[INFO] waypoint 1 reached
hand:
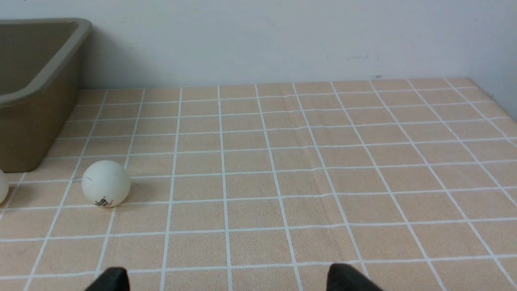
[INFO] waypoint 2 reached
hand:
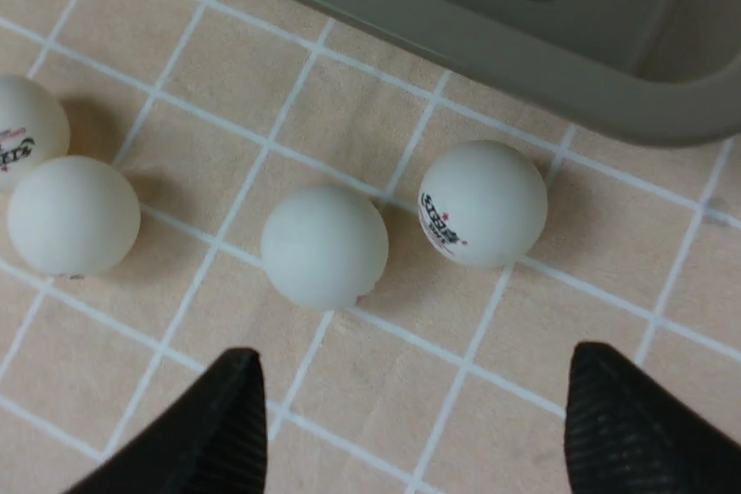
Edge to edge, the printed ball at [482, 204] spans 3.9 cm.
